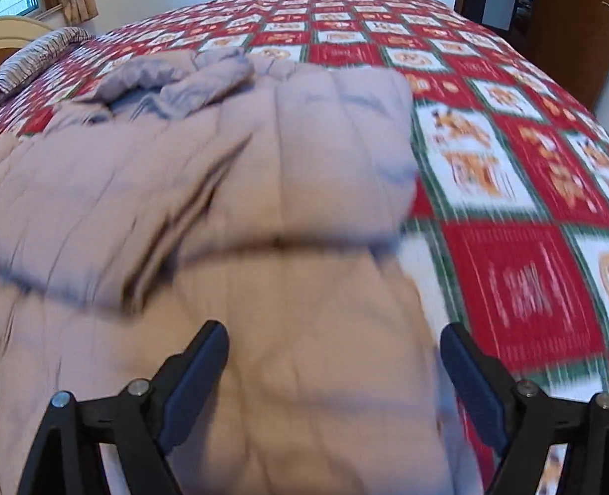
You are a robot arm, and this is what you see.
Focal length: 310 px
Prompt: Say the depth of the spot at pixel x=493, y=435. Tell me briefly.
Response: The spot at pixel x=493, y=435 appears at a camera distance of 2.3 in.

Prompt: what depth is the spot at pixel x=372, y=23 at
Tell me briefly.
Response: The z-distance from the camera to the spot at pixel x=372, y=23 is 18.2 in.

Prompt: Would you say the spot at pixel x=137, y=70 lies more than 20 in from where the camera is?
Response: No

